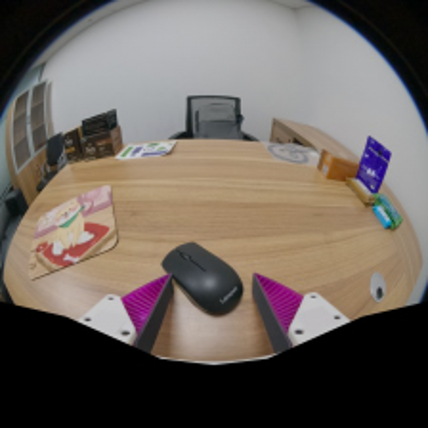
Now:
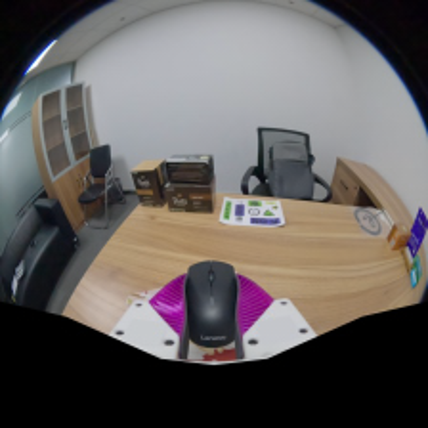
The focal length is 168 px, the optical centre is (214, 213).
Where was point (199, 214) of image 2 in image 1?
[104, 158]
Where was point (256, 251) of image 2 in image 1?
[135, 171]
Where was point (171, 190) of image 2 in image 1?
[84, 141]
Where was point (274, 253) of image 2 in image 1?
[150, 171]
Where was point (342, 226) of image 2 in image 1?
[244, 153]
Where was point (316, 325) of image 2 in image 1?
[173, 228]
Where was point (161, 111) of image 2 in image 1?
[106, 95]
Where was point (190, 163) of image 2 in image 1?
[96, 116]
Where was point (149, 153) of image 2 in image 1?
hidden
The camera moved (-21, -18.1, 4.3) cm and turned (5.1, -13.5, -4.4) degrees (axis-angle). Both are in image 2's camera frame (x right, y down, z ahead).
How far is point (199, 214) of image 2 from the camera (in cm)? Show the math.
Match in image 1: (104, 158)
Lens distortion: too large to triangulate
Estimated depth ~ 53.4 cm
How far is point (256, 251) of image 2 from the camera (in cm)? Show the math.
Match in image 1: (135, 171)
Lens distortion: too large to triangulate
Estimated depth ~ 40.4 cm
